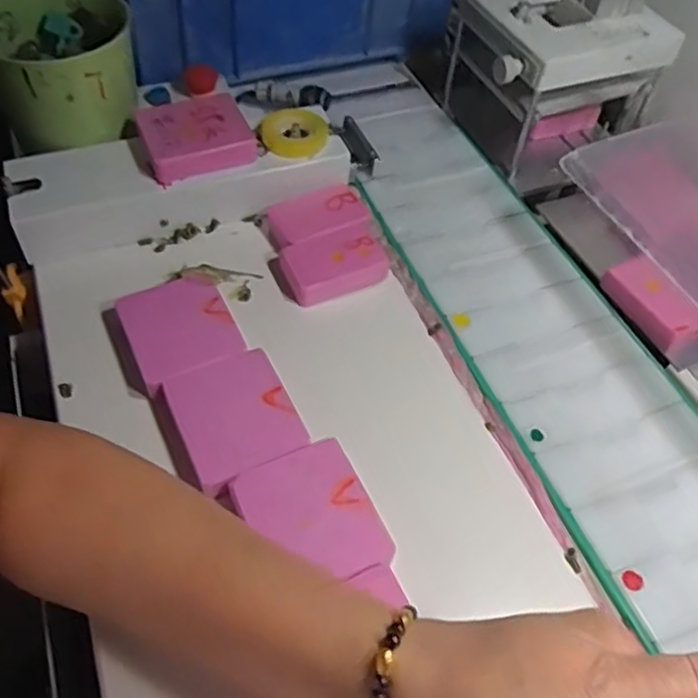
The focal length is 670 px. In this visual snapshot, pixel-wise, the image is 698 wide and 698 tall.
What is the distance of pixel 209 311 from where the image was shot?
1.484 feet

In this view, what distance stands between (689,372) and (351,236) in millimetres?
251

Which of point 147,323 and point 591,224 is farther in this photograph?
point 591,224

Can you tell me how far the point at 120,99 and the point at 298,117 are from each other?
5.42 inches

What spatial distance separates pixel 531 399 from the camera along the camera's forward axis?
44.0 centimetres

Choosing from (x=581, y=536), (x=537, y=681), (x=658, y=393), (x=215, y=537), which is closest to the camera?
(x=537, y=681)

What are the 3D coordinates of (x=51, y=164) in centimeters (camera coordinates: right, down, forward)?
(-22.2, -13.8, 48.8)

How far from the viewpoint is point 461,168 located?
575 millimetres

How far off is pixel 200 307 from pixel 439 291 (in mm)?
173

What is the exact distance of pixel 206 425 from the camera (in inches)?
15.80

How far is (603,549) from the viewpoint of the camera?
385mm

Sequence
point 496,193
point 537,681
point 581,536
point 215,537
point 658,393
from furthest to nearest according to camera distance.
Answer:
1. point 496,193
2. point 658,393
3. point 581,536
4. point 215,537
5. point 537,681

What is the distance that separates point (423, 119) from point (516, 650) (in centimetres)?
49.9

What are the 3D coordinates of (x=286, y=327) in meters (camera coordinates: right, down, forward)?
(-0.045, -0.016, 0.482)

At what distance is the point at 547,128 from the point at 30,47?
449 millimetres

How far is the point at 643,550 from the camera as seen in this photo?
385 mm

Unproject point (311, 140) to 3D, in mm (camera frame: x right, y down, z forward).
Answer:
(-30, -164, 524)

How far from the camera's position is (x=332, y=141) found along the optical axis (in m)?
0.531

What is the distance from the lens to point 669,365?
47.4 cm

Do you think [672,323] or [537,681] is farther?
[672,323]

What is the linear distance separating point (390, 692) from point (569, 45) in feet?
1.591

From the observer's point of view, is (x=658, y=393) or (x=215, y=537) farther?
(x=658, y=393)

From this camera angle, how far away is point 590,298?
497 mm
